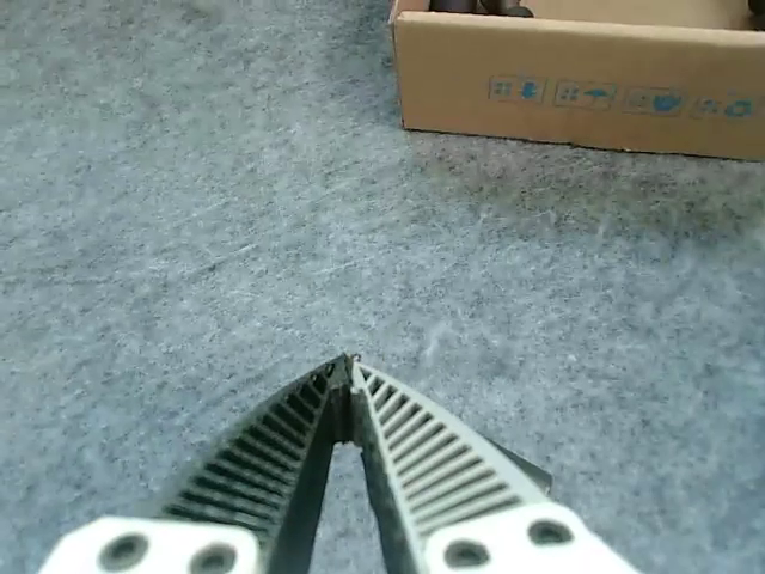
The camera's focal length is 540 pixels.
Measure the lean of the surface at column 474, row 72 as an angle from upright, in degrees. 0
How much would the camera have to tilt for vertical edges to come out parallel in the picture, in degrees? 64
